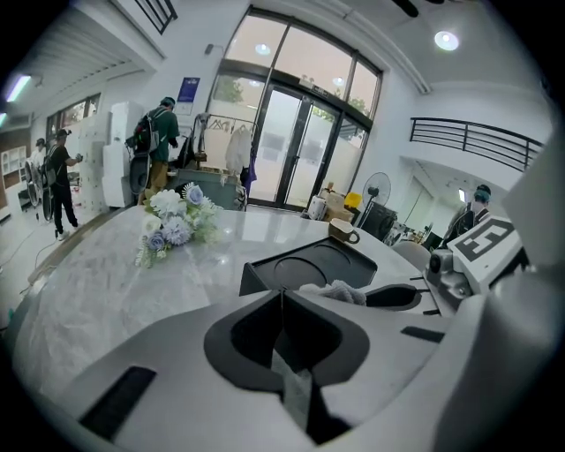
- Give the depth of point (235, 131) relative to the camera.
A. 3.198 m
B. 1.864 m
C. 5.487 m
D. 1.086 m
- B. 1.864 m
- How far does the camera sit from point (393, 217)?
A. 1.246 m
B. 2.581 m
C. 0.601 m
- B. 2.581 m
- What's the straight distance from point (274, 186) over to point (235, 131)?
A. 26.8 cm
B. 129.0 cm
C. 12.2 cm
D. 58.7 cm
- B. 129.0 cm
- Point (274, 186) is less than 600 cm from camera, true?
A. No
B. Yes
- B. Yes
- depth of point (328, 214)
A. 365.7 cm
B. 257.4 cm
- B. 257.4 cm
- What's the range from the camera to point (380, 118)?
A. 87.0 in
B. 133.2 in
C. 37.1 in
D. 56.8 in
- A. 87.0 in
